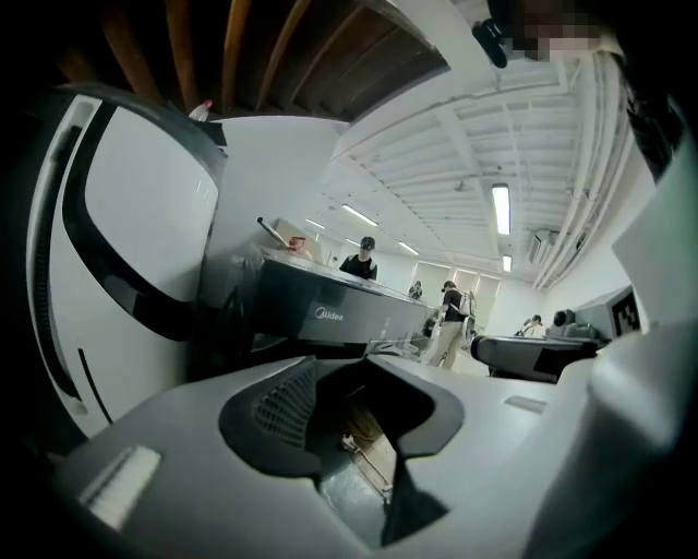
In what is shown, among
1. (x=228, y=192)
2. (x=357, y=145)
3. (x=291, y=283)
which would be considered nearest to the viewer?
(x=291, y=283)

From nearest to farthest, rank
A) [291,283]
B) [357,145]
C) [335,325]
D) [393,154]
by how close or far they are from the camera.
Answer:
[291,283]
[335,325]
[357,145]
[393,154]

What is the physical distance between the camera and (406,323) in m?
0.36

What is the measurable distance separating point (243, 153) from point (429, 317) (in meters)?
1.75

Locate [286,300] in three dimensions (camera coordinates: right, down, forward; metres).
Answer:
(-0.073, 0.029, 0.197)

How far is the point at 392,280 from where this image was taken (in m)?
5.97

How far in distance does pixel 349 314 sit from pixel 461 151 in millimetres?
2116

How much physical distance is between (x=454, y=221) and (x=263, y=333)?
3997mm

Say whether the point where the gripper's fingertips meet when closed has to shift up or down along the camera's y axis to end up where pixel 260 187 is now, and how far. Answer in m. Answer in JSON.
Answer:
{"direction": "up", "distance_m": 0.876}

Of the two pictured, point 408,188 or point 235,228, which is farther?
point 408,188

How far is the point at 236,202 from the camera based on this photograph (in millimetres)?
1206

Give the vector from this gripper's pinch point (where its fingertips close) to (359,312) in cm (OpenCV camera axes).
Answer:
(1.6, 0.4, 15.4)

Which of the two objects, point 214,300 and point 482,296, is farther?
point 482,296

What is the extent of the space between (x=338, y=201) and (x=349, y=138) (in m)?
2.54

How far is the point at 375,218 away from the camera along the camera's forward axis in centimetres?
448.2

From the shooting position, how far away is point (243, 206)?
49.59 inches

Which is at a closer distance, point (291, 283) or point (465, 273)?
point (291, 283)

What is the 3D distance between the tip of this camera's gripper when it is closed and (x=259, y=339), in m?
0.14

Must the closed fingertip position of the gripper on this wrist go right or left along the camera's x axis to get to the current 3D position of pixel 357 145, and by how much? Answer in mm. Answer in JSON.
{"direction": "right", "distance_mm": 152}

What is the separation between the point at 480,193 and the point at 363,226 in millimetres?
3536

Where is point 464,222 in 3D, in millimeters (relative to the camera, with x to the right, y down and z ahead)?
(2506, -1163, 2897)

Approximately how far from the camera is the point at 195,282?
1.058 ft

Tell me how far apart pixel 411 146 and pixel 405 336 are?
238.0cm

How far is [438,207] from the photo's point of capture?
2.85 metres

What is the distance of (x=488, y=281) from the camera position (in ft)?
14.41

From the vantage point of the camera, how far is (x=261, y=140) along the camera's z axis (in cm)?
111.8

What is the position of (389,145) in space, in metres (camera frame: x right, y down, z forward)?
(0.612, -1.776, 1.817)
